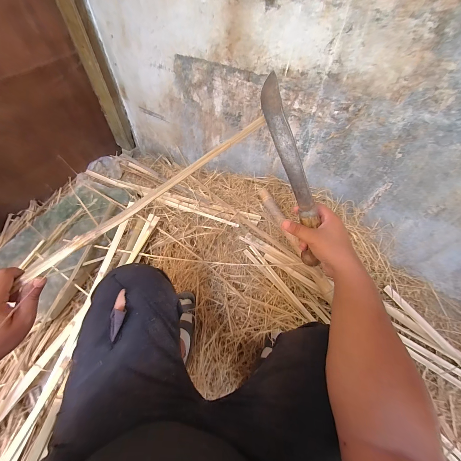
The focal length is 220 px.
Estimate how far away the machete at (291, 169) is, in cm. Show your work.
Opposite edges: (267, 75), (316, 264)
True size: about 33.7 cm
Apparent size = sqrt((316 - 267)^2 + (264 - 75)^2) = 195 px
Distance from the camera = focal length * true size / apparent size = 220 * 33.7 / 195 = 38.0 cm
